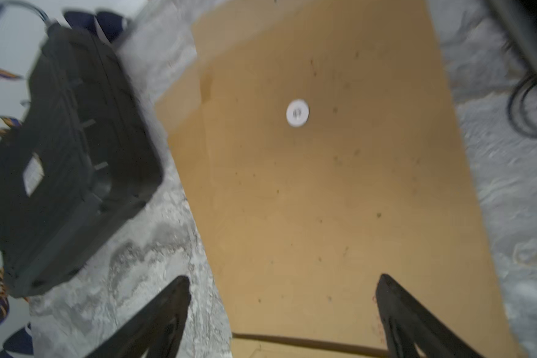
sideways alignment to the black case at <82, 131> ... Left by 26 cm
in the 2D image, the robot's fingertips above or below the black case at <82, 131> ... Below
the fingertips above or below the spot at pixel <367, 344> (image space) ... Above
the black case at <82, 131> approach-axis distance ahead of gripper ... 19 cm
